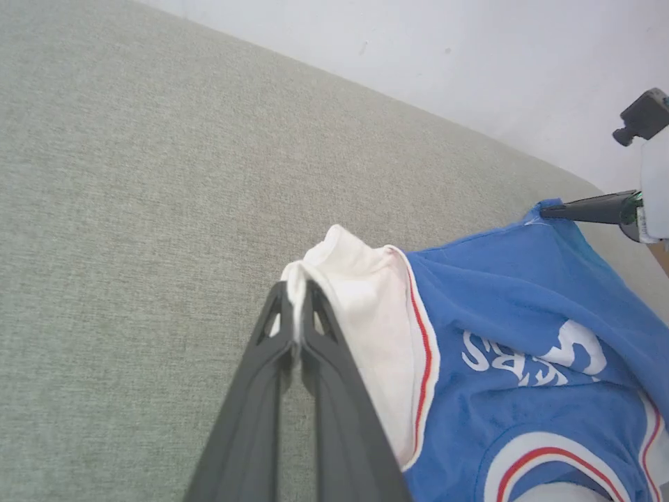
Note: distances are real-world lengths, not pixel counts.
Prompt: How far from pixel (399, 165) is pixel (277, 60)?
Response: 17.6 centimetres

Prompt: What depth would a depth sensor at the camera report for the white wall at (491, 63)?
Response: 58.1 centimetres

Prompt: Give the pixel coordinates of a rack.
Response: not in view

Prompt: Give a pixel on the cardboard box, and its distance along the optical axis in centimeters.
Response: not in view

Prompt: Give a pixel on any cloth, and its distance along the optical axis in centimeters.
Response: (525, 334), 25.2 centimetres

